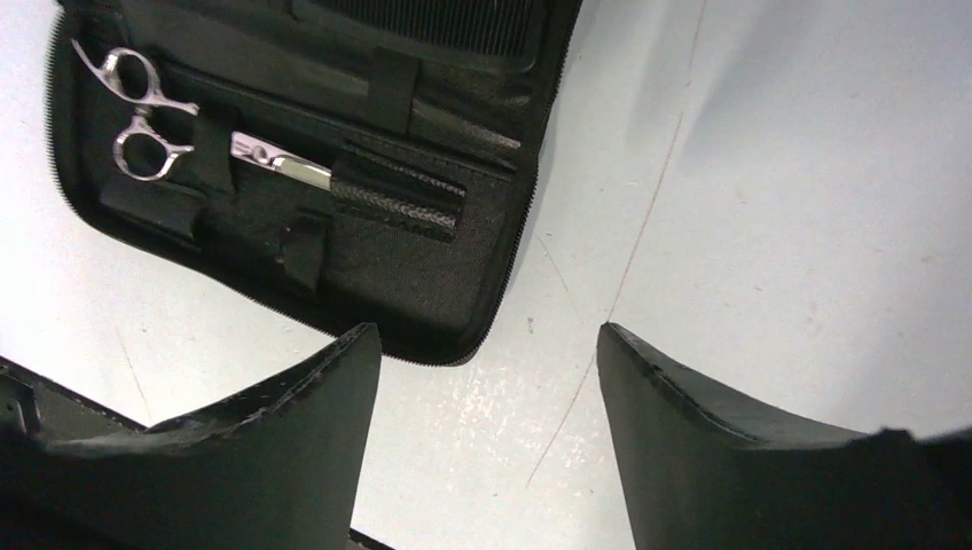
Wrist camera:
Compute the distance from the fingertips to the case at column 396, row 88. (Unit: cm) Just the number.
9.6
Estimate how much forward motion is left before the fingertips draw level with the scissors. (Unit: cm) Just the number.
8.8
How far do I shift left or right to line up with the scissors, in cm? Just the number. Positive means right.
-9.9
